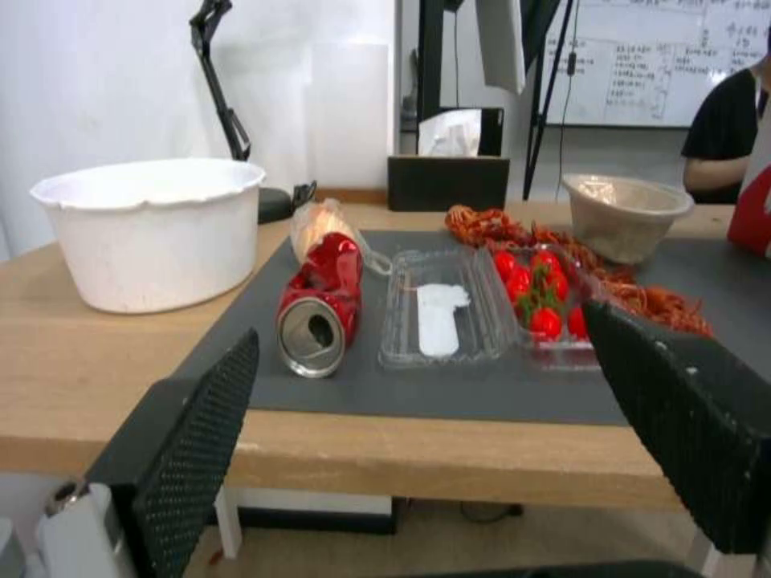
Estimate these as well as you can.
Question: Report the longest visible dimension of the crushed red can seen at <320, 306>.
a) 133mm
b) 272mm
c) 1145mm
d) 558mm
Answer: a

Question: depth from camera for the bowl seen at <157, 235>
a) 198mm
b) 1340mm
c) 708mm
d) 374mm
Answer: d

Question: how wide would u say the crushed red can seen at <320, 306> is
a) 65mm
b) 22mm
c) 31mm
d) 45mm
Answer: a

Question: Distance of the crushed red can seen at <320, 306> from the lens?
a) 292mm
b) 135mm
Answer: a

